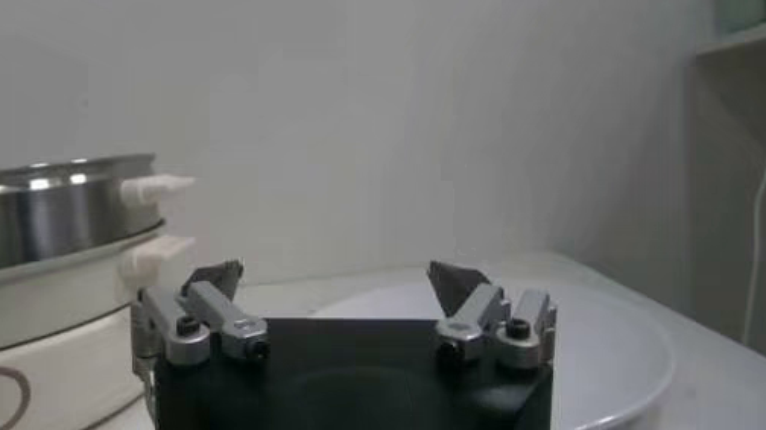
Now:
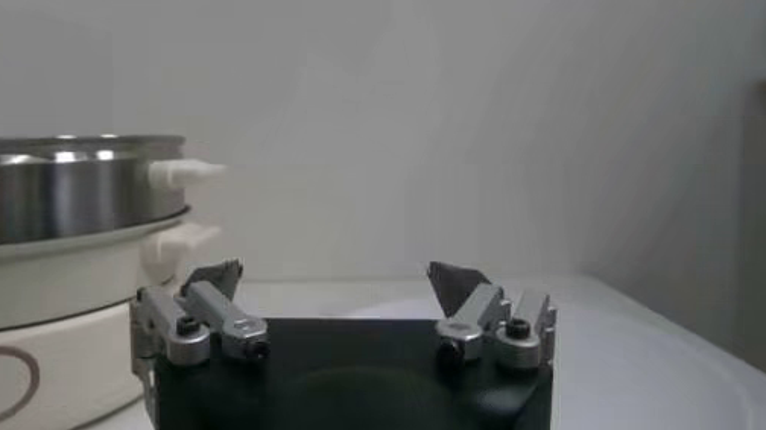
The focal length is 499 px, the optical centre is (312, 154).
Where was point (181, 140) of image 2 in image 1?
[151, 158]
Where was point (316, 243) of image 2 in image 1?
[294, 244]
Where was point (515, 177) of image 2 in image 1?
[478, 164]
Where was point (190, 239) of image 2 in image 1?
[165, 251]
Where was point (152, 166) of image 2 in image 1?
[124, 185]
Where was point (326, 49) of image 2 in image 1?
[288, 56]
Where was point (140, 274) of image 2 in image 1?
[119, 287]
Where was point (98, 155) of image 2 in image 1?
[71, 179]
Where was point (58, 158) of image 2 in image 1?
[33, 186]
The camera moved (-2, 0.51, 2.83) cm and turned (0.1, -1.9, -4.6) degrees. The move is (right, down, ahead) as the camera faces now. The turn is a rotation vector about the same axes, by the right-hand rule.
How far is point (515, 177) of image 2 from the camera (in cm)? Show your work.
Match in image 1: (478, 164)
Lens distortion: small
With the camera's turn undone = (478, 164) rotated by (-0.1, 1.9, 4.6) degrees = (495, 179)
Parallax in x = 495 − 515 = -20 px
Pixels from centre = 495 − 312 = 183 px
Depth = (focal length × move right − pixels from centre × move ahead) / parallax = (499 × (-2) − 183 × 2.83) / (-20) = (-998 − 517.89) / (-20) = -1515.89 / (-20) = 75.8 cm
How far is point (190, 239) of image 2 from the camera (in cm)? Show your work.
Match in image 1: (165, 251)
Lens distortion: small
With the camera's turn undone = (165, 251) rotated by (-0.1, 1.9, 4.6) degrees = (176, 240)
Parallax in x = 176 − 190 = -14 px
Pixels from centre = 176 − 312 = -136 px
Depth = (focal length × move right − pixels from centre × move ahead) / parallax = (499 × (-2) − (-136) × 2.83) / (-14) = (-998 − (-384.88)) / (-14) = -613.12 / (-14) = 43.8 cm
